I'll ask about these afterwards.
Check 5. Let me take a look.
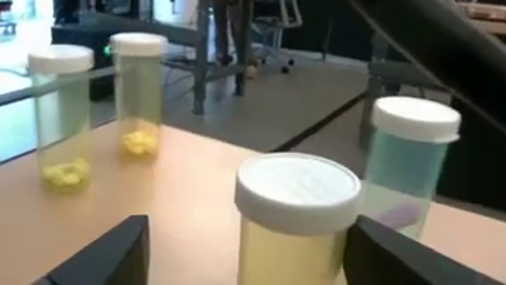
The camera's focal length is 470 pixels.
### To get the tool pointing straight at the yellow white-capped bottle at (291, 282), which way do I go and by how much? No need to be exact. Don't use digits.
Seven millimetres to the right, six millimetres down

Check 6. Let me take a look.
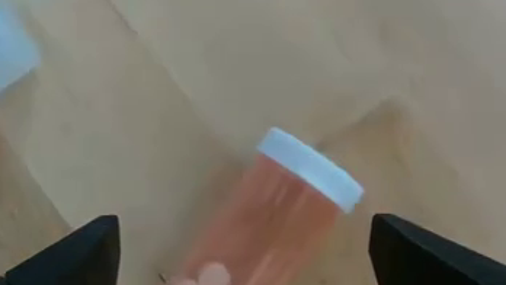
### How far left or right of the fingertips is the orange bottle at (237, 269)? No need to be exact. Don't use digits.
Five millimetres to the left

